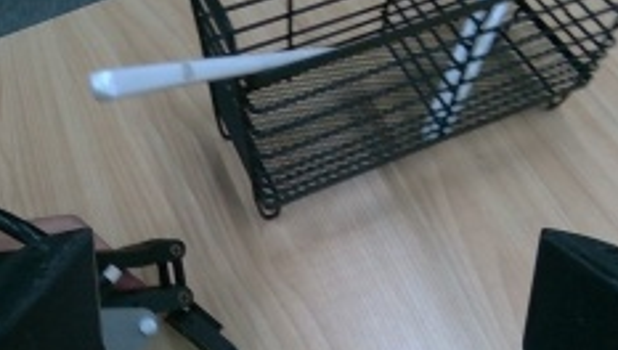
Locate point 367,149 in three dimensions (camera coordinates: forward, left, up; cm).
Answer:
(35.0, -3.4, 1.4)

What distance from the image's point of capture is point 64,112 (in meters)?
0.375

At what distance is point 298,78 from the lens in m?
0.382

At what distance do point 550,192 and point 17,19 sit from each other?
4.464ft

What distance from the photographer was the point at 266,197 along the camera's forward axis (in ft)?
1.037

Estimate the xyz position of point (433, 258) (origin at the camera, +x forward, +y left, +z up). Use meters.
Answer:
(0.315, -0.067, -0.046)

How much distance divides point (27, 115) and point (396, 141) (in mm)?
241

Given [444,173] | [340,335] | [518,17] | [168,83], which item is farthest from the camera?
[518,17]

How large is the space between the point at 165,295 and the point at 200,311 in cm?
2.2

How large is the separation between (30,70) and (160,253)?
22.1 cm

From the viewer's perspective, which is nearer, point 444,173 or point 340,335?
point 340,335

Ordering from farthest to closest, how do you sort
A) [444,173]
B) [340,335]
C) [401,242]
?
[444,173]
[401,242]
[340,335]

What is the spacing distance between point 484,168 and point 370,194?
6.9cm

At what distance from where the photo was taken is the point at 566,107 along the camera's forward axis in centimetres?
36.8

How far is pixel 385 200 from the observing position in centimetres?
33.5

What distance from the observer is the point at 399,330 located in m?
0.293

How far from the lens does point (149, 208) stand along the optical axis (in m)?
0.335

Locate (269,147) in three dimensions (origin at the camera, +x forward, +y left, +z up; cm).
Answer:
(35.4, 2.5, 1.6)

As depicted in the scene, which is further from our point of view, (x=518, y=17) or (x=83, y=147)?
(x=518, y=17)

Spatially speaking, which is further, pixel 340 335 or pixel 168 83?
pixel 340 335

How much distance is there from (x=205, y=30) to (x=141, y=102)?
119 mm

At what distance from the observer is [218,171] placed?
0.348 metres

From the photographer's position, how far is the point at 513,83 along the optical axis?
372 millimetres
